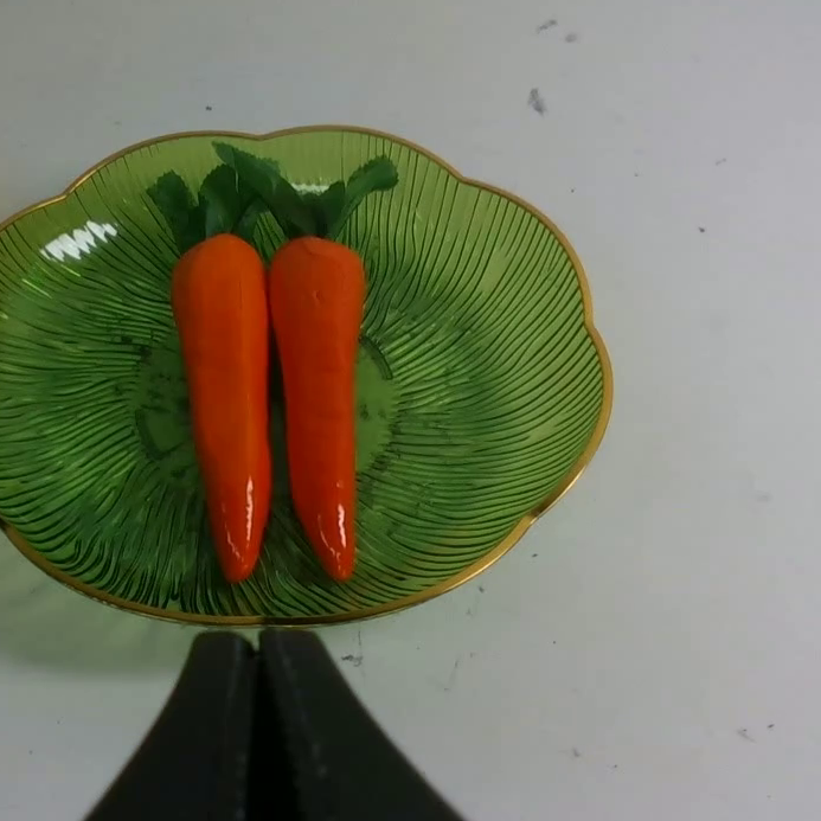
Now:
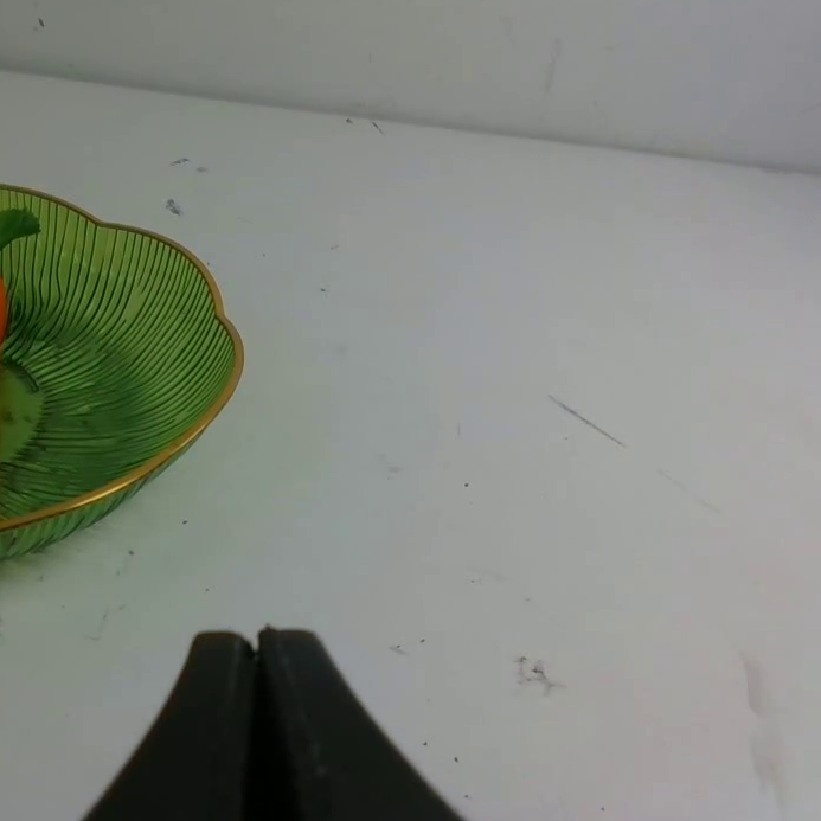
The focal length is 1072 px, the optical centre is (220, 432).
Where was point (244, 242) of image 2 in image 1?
[616, 153]
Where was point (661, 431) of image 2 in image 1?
out of view
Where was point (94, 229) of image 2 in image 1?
[455, 185]
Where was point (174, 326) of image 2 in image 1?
[537, 316]
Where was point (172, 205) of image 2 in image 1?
[535, 98]
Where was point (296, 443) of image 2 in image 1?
[657, 455]
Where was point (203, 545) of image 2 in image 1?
[552, 584]
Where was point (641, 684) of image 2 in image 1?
out of view
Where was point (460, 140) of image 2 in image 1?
out of view
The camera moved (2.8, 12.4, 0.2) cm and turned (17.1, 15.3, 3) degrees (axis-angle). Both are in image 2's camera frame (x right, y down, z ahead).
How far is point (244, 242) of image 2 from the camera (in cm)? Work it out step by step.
Match in image 1: (616, 153)
Lens distortion: small
With the camera's turn undone = (616, 153) rotated by (-17.1, -15.3, -3) degrees = (299, 476)
Shift in y = 476 − 242 = 234 px
Pixels from centre = 476 − 432 = 44 px
Depth = (focal length × move down − pixels from centre × move ahead) ÷ shift = (1072 × 12.4 − 44 × 0.2) ÷ 234 = (13292.8 − 8.8) ÷ 234 = 13284 ÷ 234 = 56.8 cm
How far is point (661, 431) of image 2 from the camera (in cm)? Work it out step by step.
Match in image 1: out of view, so can't triangulate
Depth by eye ≈ 44.9 cm
